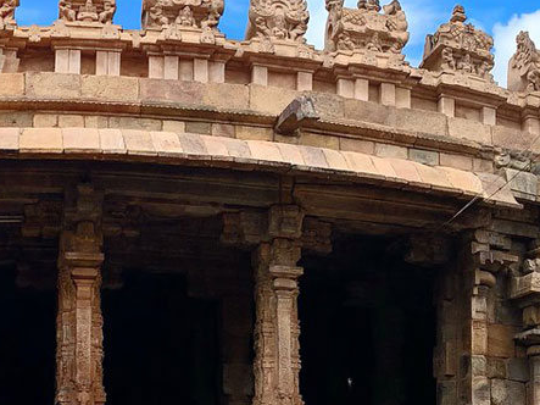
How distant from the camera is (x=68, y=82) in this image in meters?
13.2

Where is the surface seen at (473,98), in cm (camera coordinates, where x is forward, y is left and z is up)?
(1508, -165, 86)

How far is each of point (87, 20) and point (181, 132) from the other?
120 centimetres

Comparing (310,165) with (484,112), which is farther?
(484,112)

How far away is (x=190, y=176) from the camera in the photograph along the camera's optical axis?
41.9 feet

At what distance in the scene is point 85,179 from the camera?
12.7 m

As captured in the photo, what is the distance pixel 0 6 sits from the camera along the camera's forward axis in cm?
1338

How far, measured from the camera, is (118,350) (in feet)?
66.7

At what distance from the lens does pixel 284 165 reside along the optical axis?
12.6 meters

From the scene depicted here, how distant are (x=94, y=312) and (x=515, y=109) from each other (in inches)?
183

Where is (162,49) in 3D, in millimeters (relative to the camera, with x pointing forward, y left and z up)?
(13587, 825, 1184)

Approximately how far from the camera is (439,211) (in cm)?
1408

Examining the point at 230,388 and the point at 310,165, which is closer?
the point at 310,165

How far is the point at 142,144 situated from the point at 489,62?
417 centimetres

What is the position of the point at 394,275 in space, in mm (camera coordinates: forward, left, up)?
(16891, -1141, -684)

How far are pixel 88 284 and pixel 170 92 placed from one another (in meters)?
1.70

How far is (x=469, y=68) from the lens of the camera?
15.2 meters

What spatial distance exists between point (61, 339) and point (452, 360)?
11.5ft

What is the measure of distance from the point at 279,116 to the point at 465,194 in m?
1.49

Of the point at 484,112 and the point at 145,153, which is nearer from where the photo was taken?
the point at 145,153

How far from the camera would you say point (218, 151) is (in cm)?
1247
